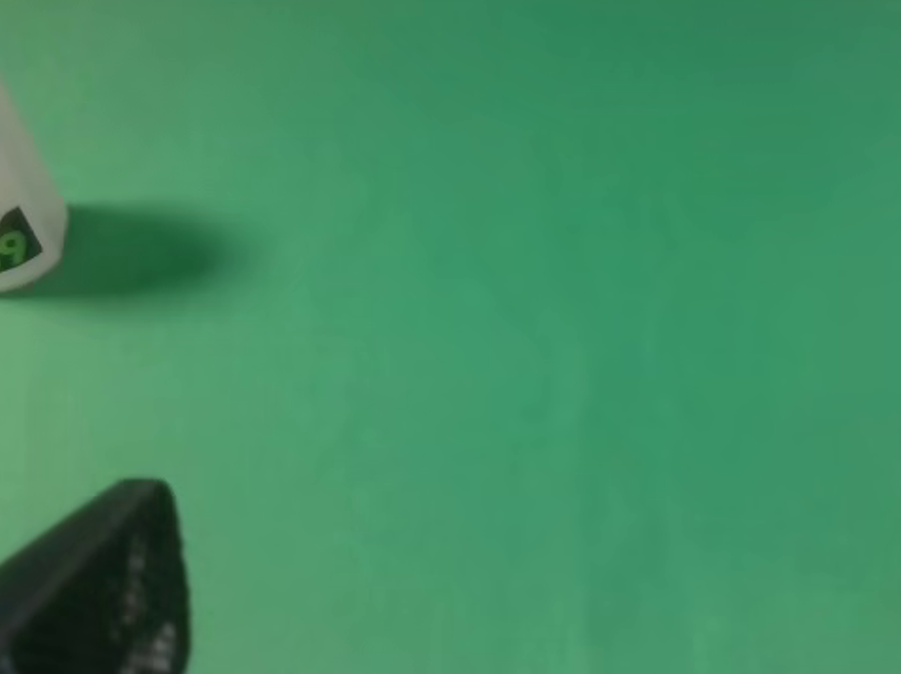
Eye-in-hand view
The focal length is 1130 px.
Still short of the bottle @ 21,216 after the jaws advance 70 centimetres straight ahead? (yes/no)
no
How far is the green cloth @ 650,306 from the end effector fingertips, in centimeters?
35.8 centimetres
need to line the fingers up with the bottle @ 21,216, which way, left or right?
left
